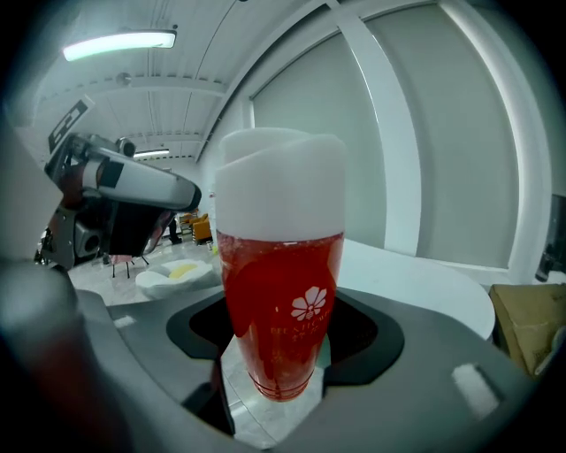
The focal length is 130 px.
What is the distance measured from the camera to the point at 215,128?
7.868 feet

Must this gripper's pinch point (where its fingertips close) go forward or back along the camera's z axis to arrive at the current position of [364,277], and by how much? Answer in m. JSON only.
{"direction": "forward", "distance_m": 0.629}

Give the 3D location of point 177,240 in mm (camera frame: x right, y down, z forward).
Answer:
(-2983, 460, 3116)

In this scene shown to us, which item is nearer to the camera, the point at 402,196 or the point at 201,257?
the point at 402,196

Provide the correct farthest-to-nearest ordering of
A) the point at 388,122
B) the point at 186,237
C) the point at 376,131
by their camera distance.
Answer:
the point at 186,237 → the point at 376,131 → the point at 388,122

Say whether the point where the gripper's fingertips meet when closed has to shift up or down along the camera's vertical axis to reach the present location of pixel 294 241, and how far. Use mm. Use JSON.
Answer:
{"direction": "up", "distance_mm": 46}

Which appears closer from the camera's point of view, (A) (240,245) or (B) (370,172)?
(A) (240,245)

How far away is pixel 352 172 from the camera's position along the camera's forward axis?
880mm

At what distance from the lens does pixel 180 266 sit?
4.456ft

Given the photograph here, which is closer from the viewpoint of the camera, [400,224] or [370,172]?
[400,224]

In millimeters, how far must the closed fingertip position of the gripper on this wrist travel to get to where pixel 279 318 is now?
57

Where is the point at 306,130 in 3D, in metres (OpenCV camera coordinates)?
(0.199, -0.849, 1.063)

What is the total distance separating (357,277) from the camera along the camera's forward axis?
766mm

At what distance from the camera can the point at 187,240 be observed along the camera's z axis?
315.6 centimetres

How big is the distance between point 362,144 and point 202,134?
3754 mm

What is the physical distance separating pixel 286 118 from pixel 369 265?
5.008ft

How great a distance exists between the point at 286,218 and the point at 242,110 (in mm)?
2256

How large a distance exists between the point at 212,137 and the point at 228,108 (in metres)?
1.06

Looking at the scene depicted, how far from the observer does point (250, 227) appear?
1.95 inches

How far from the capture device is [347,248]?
0.82 m

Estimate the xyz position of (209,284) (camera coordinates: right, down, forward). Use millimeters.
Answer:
(-742, 599, 1146)

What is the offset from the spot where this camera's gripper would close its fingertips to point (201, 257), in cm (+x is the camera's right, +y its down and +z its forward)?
(-150.4, 55.2, 204.8)

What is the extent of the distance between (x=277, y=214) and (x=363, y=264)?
2.926ft

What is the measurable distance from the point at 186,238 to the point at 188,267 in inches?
101.48

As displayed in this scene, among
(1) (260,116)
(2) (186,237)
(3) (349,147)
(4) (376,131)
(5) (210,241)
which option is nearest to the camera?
(4) (376,131)

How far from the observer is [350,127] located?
794 mm

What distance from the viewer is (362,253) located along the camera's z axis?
29.71 inches
